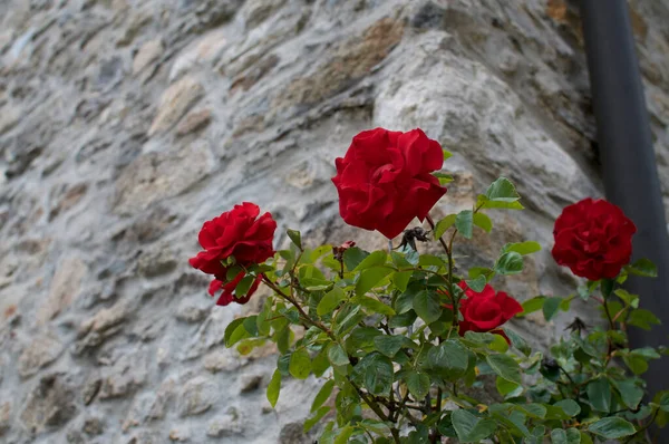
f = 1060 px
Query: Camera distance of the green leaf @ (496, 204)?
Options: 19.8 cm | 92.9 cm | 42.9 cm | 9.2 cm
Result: 92.9 cm
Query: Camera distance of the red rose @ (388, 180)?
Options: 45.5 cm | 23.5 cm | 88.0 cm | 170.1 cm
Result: 88.0 cm
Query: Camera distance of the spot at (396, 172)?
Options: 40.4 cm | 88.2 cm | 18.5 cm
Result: 88.2 cm
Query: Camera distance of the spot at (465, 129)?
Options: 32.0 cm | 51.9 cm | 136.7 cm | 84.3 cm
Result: 136.7 cm
